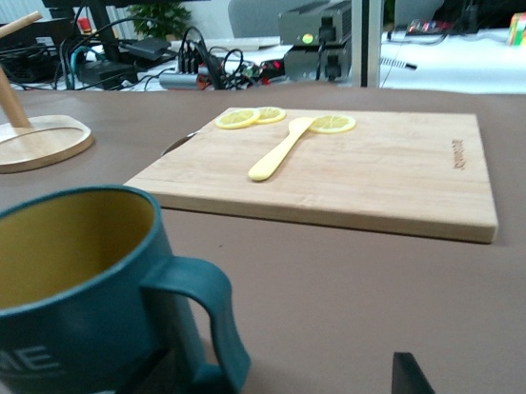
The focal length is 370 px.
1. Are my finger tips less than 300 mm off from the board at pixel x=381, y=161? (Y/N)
Y.
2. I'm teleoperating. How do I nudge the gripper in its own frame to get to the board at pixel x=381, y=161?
Right by 81 mm, up by 114 mm and forward by 205 mm.
